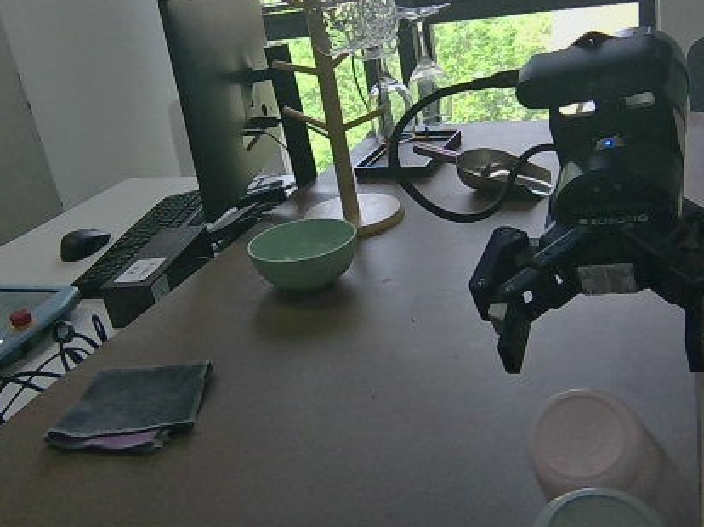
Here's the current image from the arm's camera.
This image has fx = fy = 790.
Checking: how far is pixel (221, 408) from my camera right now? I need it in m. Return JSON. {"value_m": 0.750}
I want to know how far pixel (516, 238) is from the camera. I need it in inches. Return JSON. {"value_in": 19.0}
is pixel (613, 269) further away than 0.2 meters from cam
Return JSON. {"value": true}
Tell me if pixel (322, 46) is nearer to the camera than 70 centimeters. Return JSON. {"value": false}
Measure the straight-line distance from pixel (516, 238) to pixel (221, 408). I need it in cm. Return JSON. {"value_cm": 37.9}
